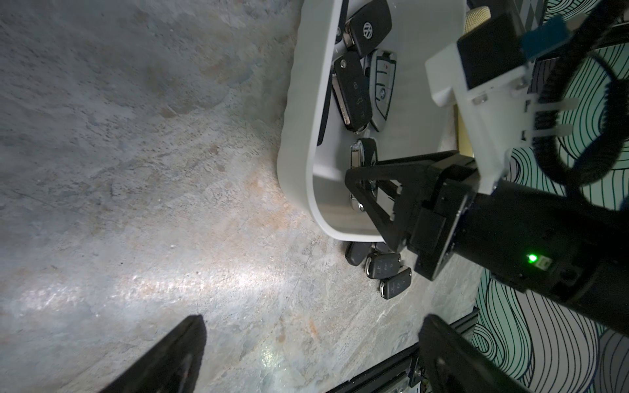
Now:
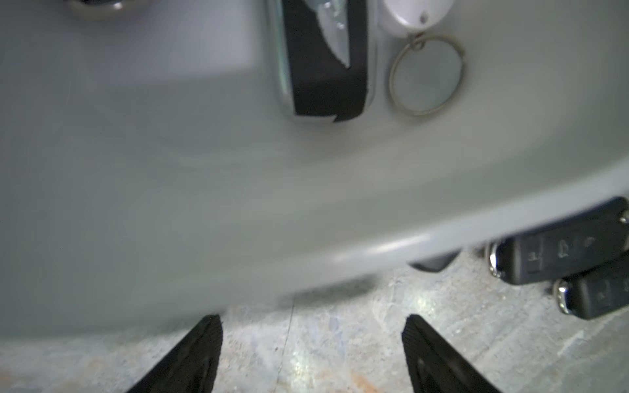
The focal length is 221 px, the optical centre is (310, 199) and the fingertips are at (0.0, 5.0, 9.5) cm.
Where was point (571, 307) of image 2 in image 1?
[384, 294]
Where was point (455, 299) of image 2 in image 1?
[352, 285]
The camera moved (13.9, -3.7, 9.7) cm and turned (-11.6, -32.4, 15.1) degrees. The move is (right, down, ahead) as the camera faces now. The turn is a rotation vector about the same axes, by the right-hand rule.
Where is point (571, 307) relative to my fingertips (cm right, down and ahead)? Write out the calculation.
Same point in image 1: (384, 294)
Lens distortion: small, but non-square pixels can throw off triangulation
Depth ≈ 12.2 cm
Right of the camera ≈ 14.5 cm
Down from the camera ≈ 5.6 cm
From the fingertips = (right, down, depth) − fingertips = (14.5, 5.6, 12.2) − (0.0, 5.0, 9.5) = (14.5, 0.6, 2.7) cm
Between the fingers? no
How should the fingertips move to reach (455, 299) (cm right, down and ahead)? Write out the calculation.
Same point in image 1: (352, 285)
Lens distortion: small
With the camera's turn undone = (352, 285) rotated by (11.6, 32.4, -15.1) degrees = (532, 220)
Disparity in y = 220 − 299 = -79 px
Pixels from centre = 220 − 199 = 21 px
Depth = (focal length × move down − pixels from centre × move ahead) ÷ disparity = (221 × (-3.7) − 21 × 9.7) ÷ (-79) = (-817.7 − 203.7) ÷ (-79) = -1021.4 ÷ (-79) = 12.9 cm
Right of the camera ≈ 8.5 cm
Down from the camera ≈ 5.5 cm
From the fingertips = (right, down, depth) − fingertips = (8.5, 5.5, 12.9) − (0.0, 5.0, 9.5) = (8.5, 0.5, 3.4) cm
Between the fingers? no
